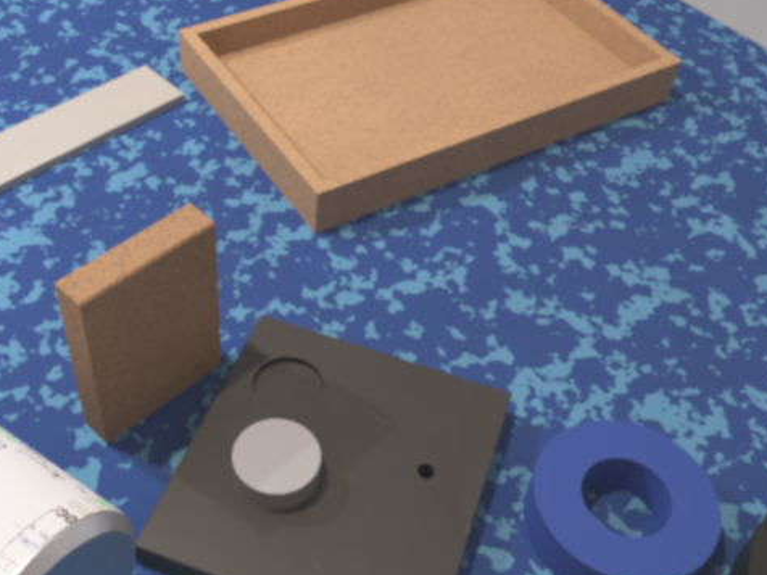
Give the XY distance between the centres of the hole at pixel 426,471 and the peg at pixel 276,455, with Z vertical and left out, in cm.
5.4
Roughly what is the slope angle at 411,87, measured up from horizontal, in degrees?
0
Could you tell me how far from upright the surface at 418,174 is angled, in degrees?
0
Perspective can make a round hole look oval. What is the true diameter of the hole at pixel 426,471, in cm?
0.7
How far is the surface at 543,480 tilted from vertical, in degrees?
89
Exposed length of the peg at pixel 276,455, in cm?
1.1
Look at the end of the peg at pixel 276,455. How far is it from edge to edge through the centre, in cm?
3.1
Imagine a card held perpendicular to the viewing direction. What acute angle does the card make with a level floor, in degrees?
43
